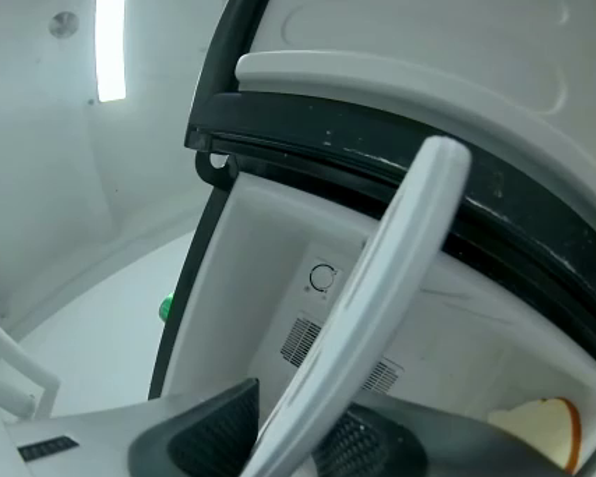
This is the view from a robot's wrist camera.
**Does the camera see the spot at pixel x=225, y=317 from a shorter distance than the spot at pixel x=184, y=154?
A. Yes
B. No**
A. Yes

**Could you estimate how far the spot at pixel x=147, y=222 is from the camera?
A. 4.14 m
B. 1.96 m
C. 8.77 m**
B. 1.96 m

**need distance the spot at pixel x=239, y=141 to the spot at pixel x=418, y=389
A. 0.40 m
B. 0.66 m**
A. 0.40 m

